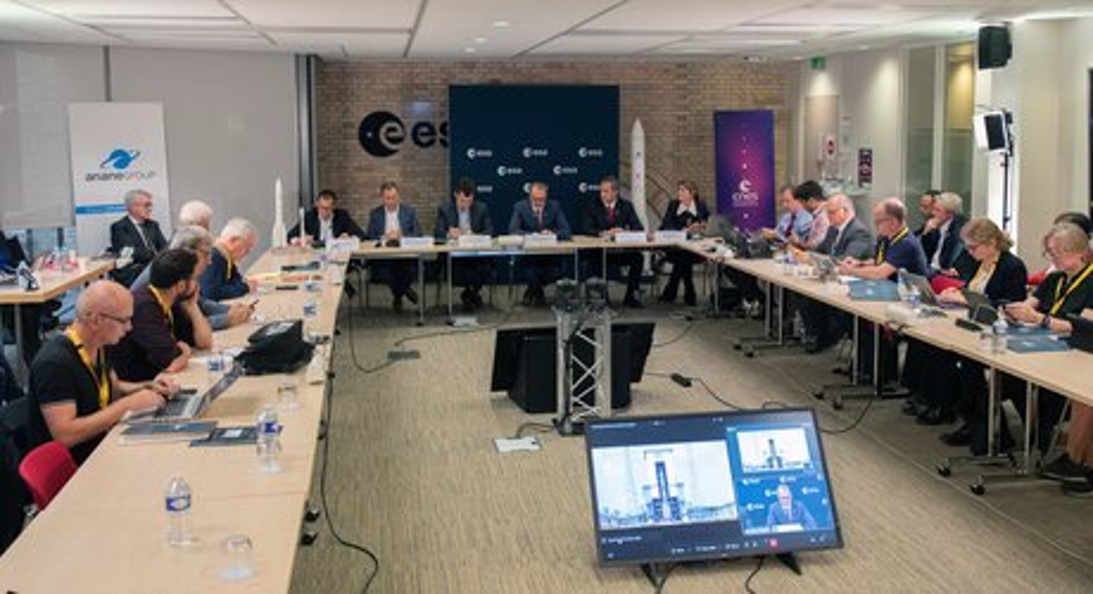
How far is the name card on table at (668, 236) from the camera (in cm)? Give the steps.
Edges: (652, 236), (687, 237)
Actual size ≈ 34.0 cm
Size in pixels = sqrt((687 - 652)^2 + (237 - 236)^2) = 35 px
Focal length ≈ 1170 px
Depth = focal length * actual size / size in pixels = 1170 * 34.0 / 35 = 1136.6 cm
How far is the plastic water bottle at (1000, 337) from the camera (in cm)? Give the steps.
Edges: (1001, 316), (999, 353)
Actual size ≈ 17.4 cm
Size in pixels = sqrt((1001 - 999)^2 + (353 - 316)^2) = 37 px
Depth = focal length * actual size / size in pixels = 1170 * 17.4 / 37 = 550.2 cm
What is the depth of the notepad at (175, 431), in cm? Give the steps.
Edges: (121, 432), (215, 429)
Actual size ≈ 34.1 cm
Size in pixels = sqrt((215 - 121)^2 + (432 - 429)^2) = 94 px
Depth = focal length * actual size / size in pixels = 1170 * 34.1 / 94 = 424.4 cm
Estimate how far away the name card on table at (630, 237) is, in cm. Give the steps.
Edges: (614, 237), (647, 237)
Actual size ≈ 31.9 cm
Size in pixels = 647 - 614 = 33 px
Depth = focal length * actual size / size in pixels = 1170 * 31.9 / 33 = 1131.0 cm
